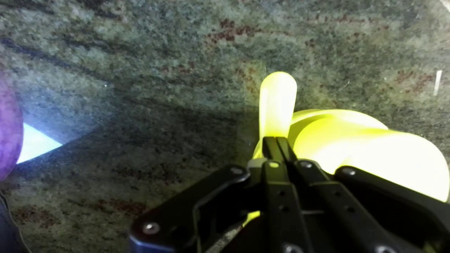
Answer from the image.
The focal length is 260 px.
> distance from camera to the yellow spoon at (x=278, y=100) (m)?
0.162 m
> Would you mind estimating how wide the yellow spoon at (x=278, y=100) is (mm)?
22 mm
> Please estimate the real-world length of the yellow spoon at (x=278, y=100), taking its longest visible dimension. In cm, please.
4.1 cm
